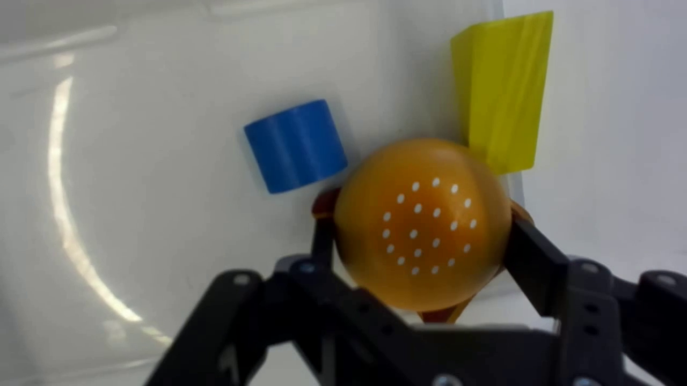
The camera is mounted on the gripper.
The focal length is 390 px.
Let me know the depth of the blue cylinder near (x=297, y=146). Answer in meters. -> ~0.144 m
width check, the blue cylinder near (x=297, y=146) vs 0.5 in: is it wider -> Yes
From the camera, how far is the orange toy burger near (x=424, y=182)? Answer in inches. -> ~5.6 in
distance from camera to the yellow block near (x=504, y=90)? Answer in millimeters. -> ~144 mm
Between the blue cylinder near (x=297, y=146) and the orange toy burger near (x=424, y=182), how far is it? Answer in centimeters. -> ~4.8 cm
